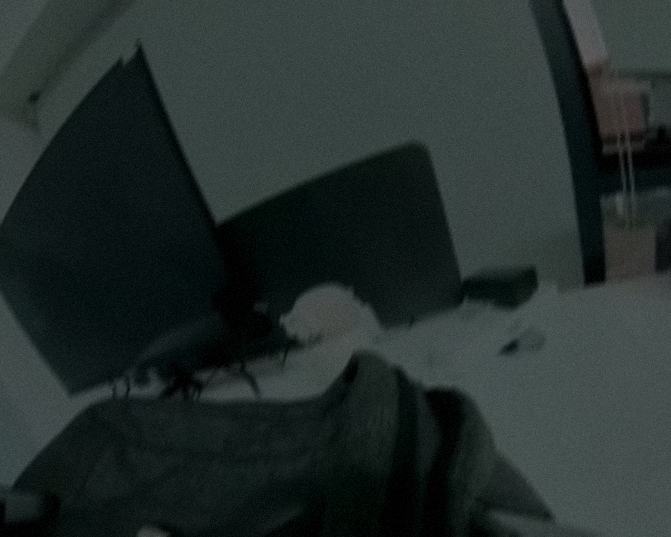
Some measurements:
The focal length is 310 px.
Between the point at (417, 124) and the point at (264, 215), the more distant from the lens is the point at (417, 124).
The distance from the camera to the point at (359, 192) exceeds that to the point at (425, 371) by 10 centimetres.
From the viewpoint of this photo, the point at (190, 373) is 61 centimetres away.
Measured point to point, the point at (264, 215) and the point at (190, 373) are 37 centimetres apart.
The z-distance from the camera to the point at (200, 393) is 53 centimetres.
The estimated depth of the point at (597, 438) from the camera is 15 centimetres.
